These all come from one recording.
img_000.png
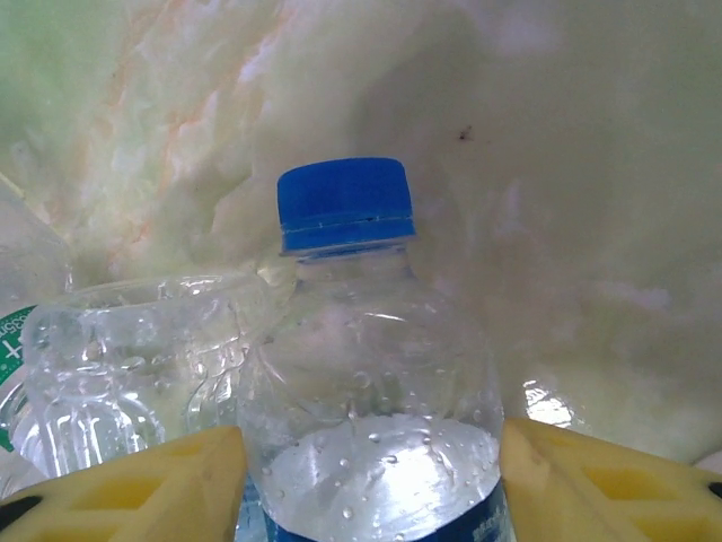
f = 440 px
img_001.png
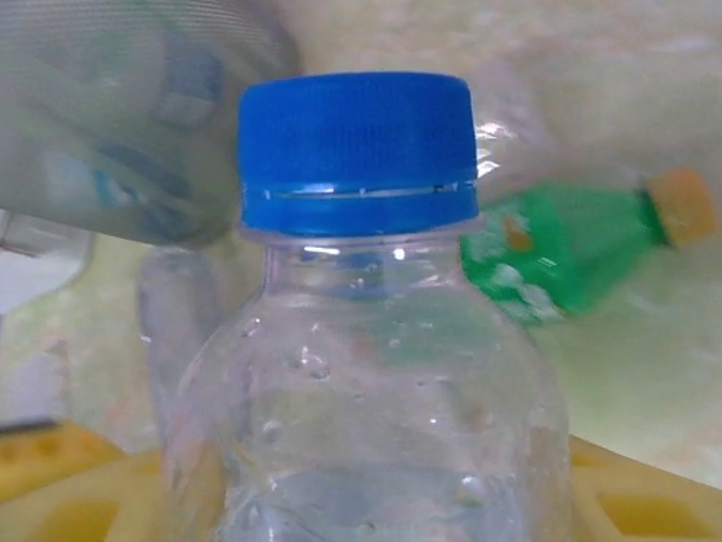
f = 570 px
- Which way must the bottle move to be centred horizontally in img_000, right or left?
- right
